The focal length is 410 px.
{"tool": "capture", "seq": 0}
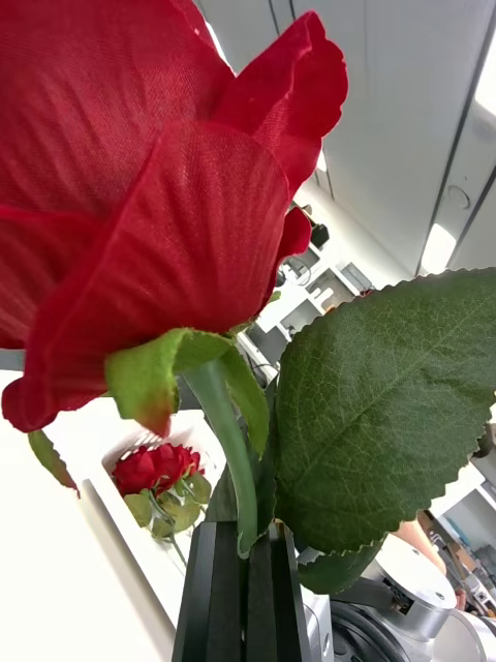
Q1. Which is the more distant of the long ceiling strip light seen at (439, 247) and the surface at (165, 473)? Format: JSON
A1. {"answer": "long ceiling strip light seen at (439, 247)"}

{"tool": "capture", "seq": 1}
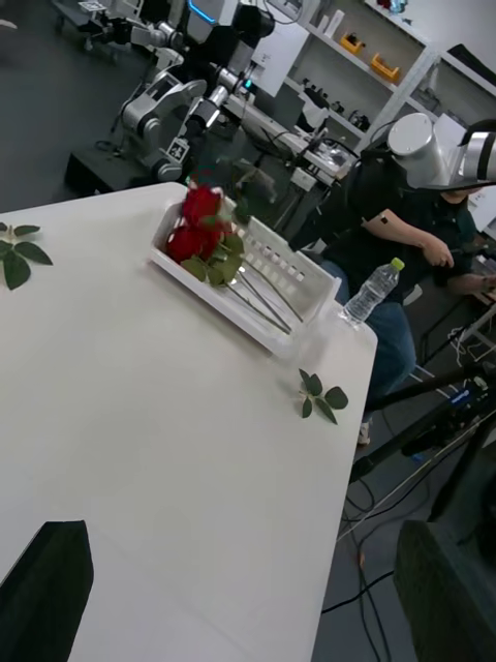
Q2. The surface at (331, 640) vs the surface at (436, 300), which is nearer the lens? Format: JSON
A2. {"answer": "surface at (331, 640)"}

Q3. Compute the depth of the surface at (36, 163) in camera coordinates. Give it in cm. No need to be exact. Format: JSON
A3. {"answer_cm": 232}

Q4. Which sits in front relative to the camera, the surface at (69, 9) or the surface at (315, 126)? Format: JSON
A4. {"answer": "surface at (315, 126)"}

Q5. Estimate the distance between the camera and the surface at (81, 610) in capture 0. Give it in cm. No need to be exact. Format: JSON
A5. {"answer_cm": 45}

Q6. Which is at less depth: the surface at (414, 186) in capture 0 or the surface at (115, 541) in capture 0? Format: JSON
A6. {"answer": "surface at (115, 541) in capture 0"}

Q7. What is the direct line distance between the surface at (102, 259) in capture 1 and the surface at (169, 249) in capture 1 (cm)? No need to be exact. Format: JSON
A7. {"answer_cm": 13}

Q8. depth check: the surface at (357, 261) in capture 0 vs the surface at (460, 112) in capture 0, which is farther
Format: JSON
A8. {"answer": "surface at (357, 261) in capture 0"}

